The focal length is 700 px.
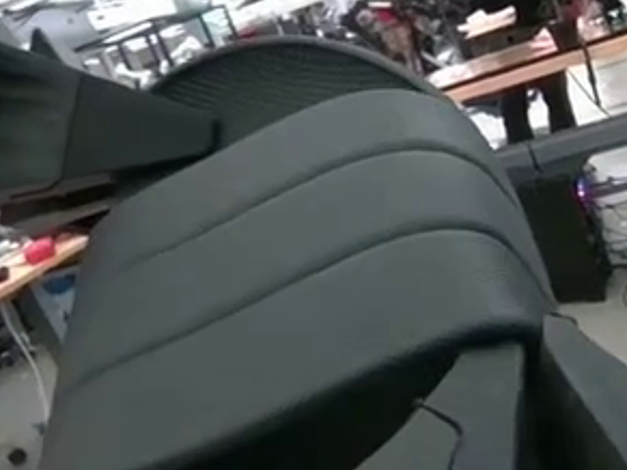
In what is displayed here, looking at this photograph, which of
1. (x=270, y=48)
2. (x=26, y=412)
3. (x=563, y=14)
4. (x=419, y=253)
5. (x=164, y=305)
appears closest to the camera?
(x=419, y=253)

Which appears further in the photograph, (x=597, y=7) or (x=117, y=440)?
(x=597, y=7)

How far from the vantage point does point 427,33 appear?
3031mm

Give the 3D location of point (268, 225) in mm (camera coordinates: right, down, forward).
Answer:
(-8, -2, 136)

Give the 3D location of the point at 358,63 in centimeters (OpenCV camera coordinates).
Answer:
(1.2, -4.2, 17.3)

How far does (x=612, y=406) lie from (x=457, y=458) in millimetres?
20

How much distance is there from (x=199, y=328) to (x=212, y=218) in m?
0.029

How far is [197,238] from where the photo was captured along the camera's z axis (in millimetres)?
145

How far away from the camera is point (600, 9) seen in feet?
8.149

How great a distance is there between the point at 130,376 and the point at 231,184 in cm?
4.5

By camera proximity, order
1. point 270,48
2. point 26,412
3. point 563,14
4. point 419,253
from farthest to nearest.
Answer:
point 26,412, point 563,14, point 270,48, point 419,253

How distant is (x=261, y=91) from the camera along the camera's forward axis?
18.7cm

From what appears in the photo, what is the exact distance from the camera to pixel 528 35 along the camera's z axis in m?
2.689

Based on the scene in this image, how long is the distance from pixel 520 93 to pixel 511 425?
270.3 cm

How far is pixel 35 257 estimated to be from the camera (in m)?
2.613

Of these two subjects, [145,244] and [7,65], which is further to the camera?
[7,65]

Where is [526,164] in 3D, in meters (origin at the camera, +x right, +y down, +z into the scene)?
(0.760, -0.251, 2.397)

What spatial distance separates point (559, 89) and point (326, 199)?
8.714ft

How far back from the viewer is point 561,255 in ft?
7.859

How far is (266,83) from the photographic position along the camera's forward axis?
18.7cm

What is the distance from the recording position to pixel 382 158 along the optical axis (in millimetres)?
135

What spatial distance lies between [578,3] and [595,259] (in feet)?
3.171

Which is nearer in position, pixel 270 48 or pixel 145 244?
pixel 145 244
